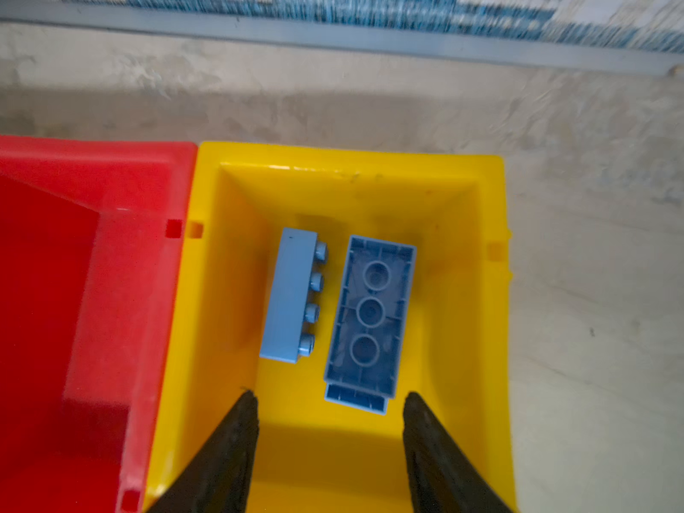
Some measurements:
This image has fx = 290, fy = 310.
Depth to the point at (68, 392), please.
approx. 17.4 centimetres
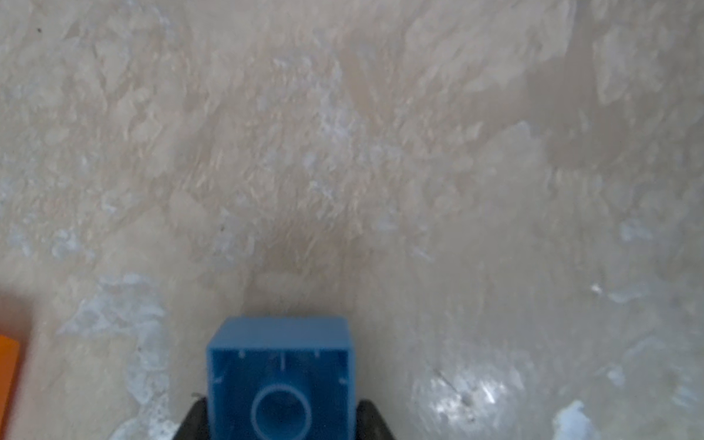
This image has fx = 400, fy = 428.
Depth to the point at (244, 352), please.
approx. 8.6 centimetres
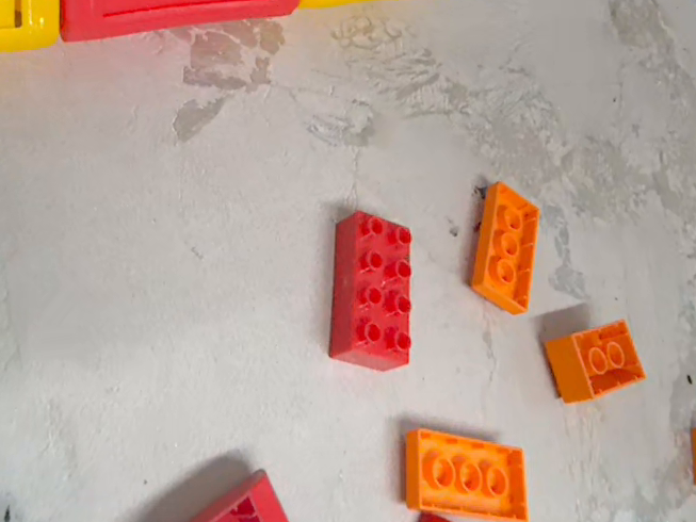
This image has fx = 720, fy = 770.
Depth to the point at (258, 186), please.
approx. 33.3 centimetres
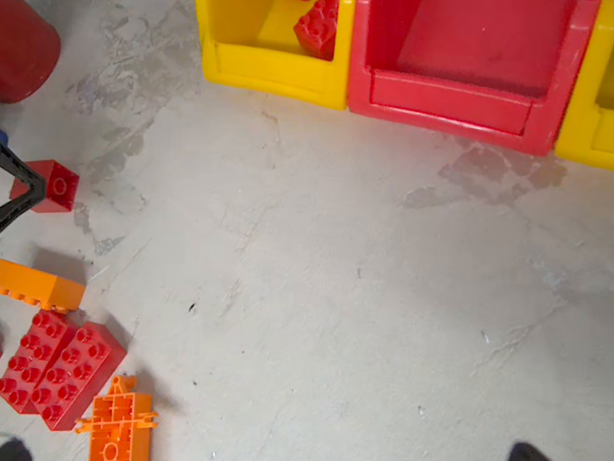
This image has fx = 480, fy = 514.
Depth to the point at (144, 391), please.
approx. 32.9 centimetres
